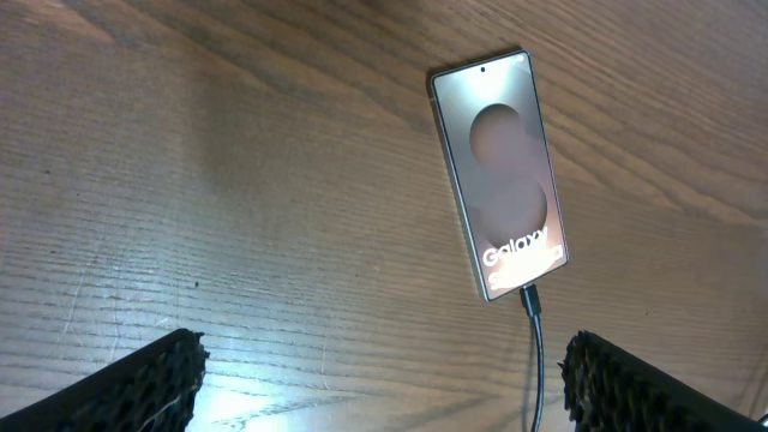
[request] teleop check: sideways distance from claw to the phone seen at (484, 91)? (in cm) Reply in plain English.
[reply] 6.4 centimetres right, approximately.
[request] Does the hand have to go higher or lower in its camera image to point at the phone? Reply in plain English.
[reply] Head up to aim at the phone.
